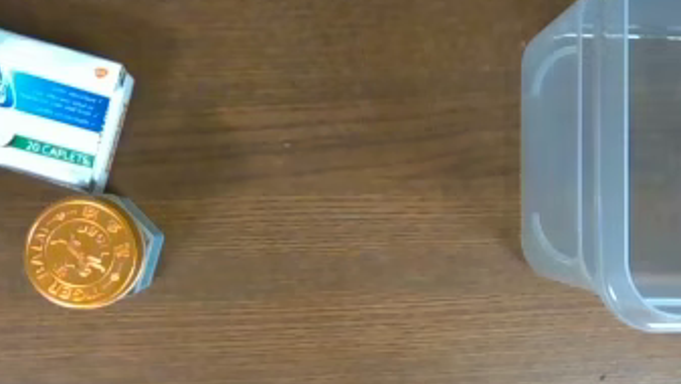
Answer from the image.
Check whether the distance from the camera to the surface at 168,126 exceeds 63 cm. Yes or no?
no
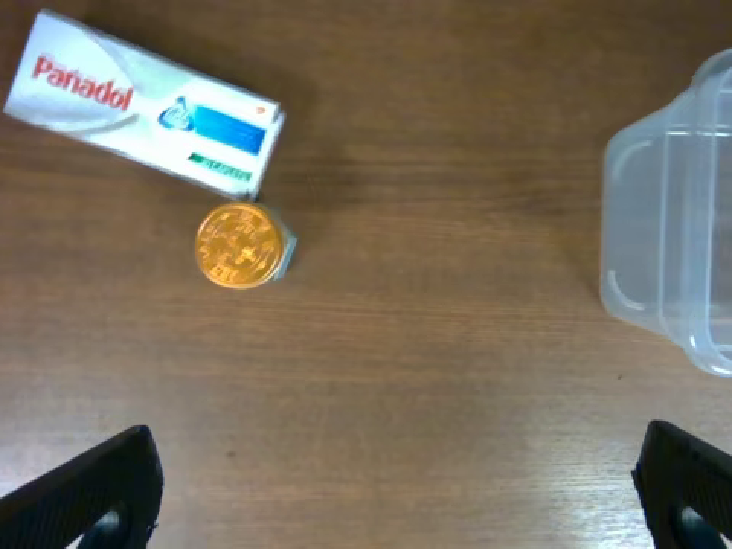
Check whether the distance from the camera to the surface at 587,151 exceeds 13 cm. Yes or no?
yes
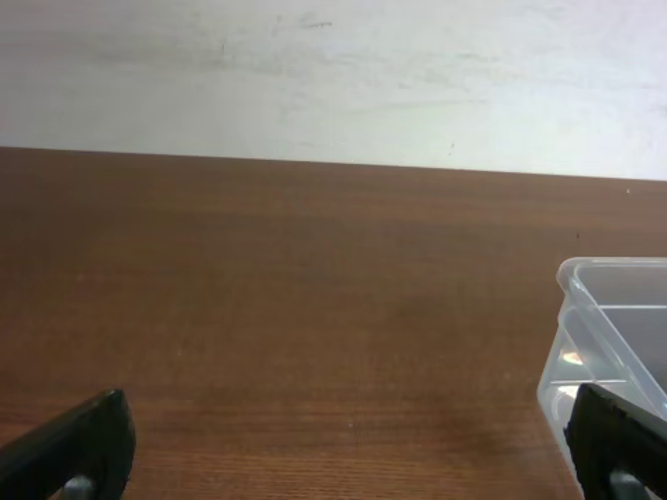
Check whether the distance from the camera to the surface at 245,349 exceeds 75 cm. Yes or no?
no
